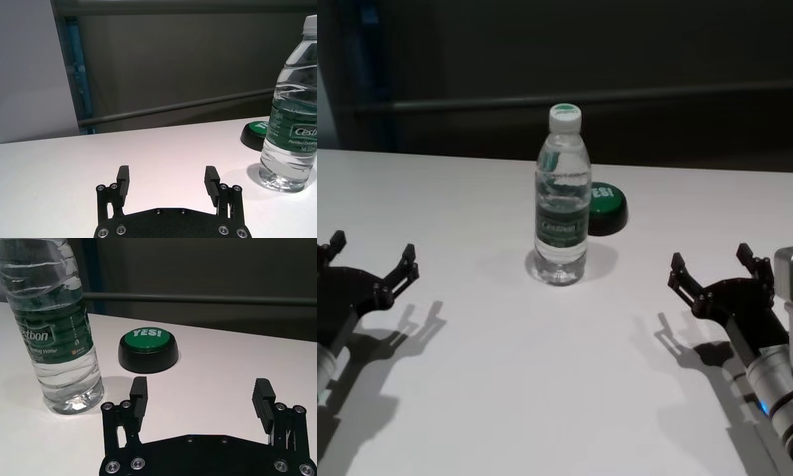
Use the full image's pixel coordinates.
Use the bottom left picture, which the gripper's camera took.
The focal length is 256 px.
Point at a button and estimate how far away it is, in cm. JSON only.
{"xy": [148, 349], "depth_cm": 35.5}
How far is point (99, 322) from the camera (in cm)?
54.9
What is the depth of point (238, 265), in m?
0.843
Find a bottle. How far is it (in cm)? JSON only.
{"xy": [50, 312], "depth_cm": 22.3}
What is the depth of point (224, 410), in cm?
29.5
